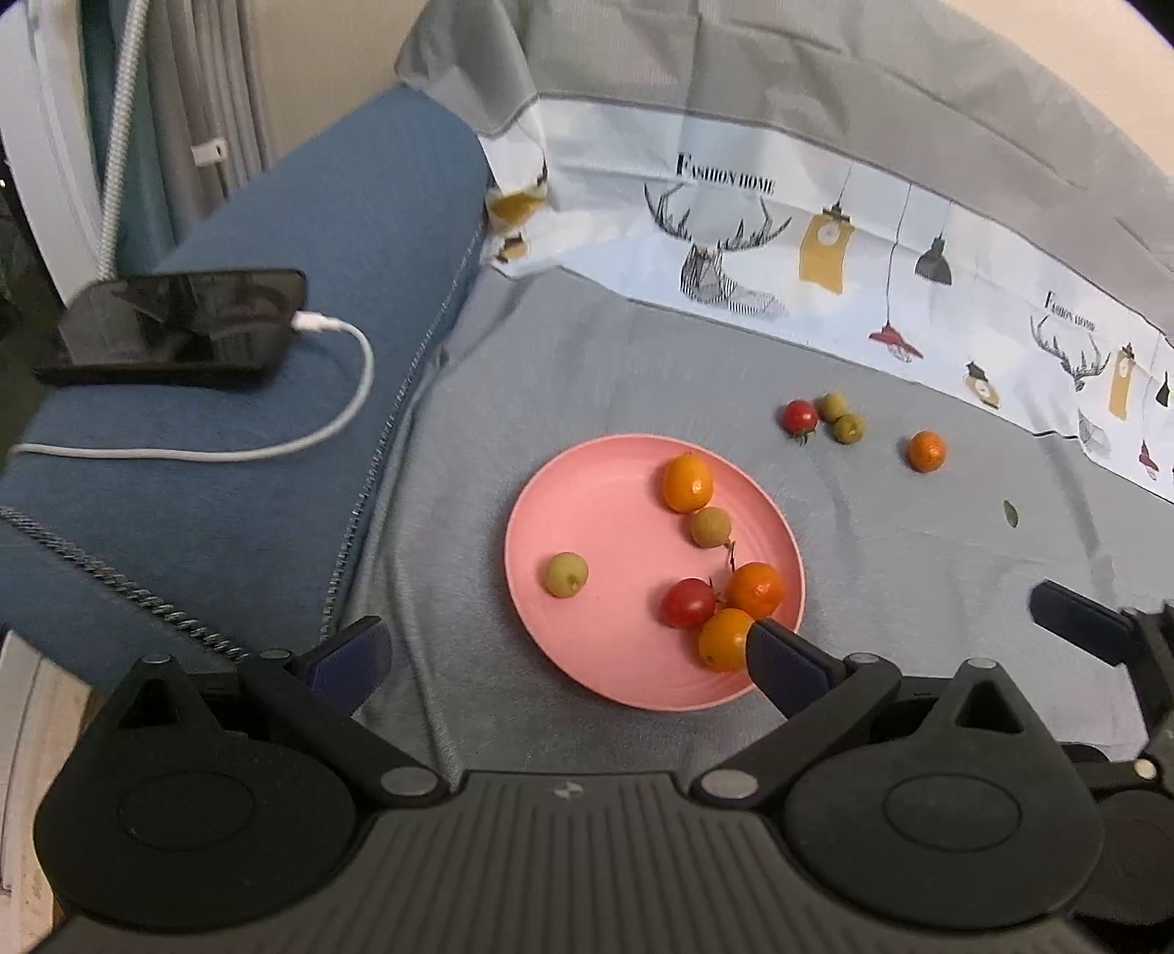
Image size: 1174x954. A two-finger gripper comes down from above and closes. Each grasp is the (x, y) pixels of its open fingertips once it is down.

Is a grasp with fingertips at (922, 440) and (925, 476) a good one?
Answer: Yes

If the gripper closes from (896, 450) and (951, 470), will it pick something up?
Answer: Yes

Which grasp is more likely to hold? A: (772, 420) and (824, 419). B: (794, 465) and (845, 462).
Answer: A

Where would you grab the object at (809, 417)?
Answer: [[775, 404], [823, 435]]

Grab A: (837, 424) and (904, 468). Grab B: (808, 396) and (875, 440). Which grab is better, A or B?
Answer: B

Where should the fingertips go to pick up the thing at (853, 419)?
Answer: [[820, 393], [862, 448]]

